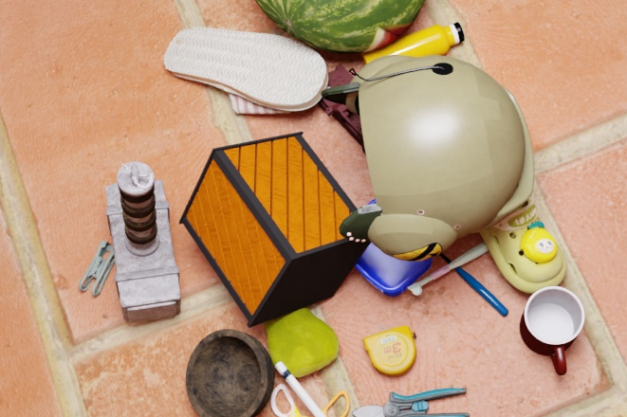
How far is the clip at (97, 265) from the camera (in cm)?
118.7
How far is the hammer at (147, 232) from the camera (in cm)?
104.3
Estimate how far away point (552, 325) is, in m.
1.048
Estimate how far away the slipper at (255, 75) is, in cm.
123.7
